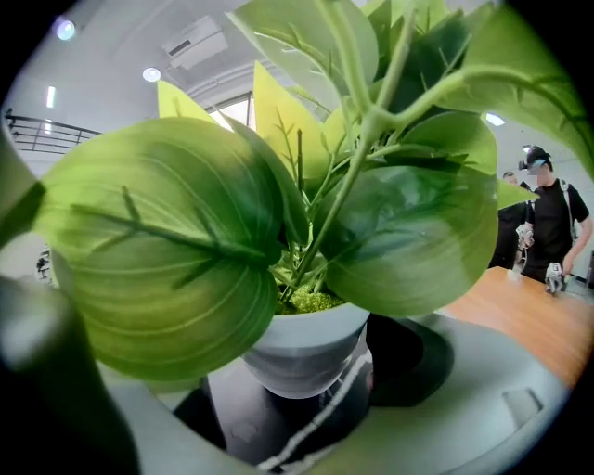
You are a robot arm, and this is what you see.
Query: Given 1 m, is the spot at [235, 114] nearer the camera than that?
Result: No.
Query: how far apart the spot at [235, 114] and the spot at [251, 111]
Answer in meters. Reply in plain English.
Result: Close to 0.48 m.
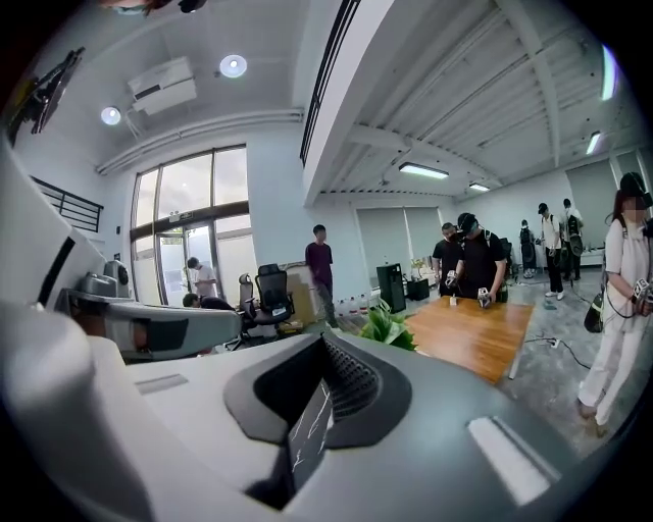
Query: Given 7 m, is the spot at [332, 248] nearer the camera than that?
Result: Yes.
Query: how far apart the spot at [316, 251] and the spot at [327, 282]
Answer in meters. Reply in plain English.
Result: Close to 0.56 m.
